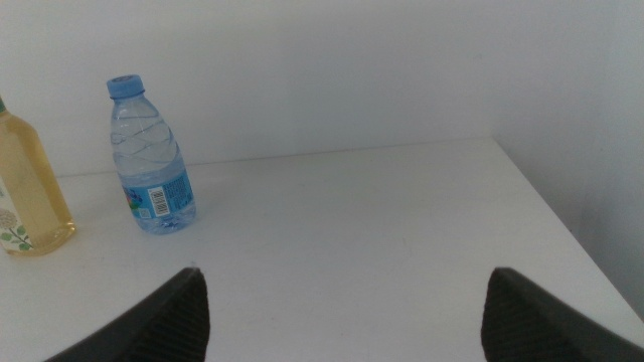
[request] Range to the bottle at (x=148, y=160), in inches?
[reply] 18.1 in
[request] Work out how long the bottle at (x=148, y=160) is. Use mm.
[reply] 169 mm
